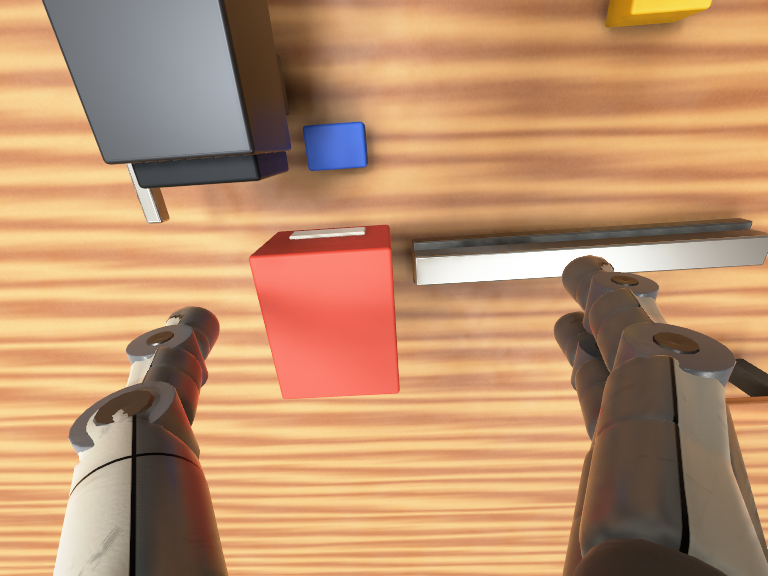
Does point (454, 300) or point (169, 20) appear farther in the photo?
point (454, 300)

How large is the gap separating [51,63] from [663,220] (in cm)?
45.6

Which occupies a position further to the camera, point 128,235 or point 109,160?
point 128,235

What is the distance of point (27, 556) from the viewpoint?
44.9 cm

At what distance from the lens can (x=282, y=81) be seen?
0.715 feet

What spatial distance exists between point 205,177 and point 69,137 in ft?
0.61

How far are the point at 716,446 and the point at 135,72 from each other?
0.611ft

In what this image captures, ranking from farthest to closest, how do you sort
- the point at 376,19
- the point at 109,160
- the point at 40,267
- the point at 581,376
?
1. the point at 40,267
2. the point at 376,19
3. the point at 109,160
4. the point at 581,376

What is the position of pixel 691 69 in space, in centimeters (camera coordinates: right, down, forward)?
(20.6, -14.6, 22.1)

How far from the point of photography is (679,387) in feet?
0.18

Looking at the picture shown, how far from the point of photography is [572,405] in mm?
340

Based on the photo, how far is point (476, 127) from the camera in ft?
0.77

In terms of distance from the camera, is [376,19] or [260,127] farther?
[376,19]

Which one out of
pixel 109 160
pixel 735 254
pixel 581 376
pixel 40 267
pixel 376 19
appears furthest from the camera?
pixel 40 267

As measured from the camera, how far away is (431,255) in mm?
244

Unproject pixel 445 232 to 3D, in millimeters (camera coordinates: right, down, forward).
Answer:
(50, -45, 266)

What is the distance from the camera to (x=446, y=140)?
239mm

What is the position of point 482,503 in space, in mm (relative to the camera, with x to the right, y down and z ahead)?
(121, 264, 404)

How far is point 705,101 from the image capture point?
229 mm

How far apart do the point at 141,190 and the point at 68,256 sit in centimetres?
15.2

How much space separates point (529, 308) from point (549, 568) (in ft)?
1.38

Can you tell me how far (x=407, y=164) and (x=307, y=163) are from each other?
0.07 meters

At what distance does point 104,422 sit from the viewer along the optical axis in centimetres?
7.0
